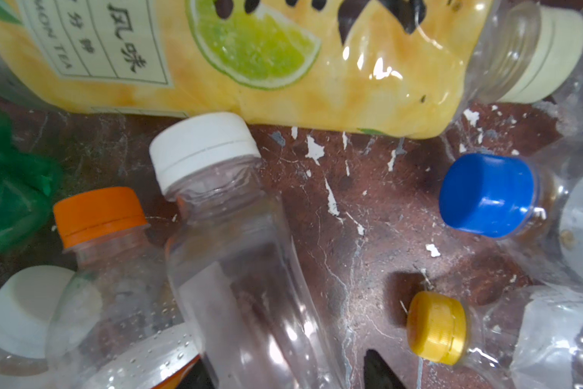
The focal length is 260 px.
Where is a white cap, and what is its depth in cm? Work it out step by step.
Location: (211, 139)
Edge pixels: (153, 165), (248, 128)
Size in the image = √((248 - 153)² + (165 - 128)²) = 102 px
Real size ≈ 3.5 cm
Depth = focal length · real size / size in the image = 260 · 3.5 / 102 = 8.9 cm
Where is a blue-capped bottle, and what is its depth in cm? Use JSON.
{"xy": [567, 204], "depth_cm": 9.2}
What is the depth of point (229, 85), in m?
0.09
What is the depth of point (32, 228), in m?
0.12
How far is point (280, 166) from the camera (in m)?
0.14
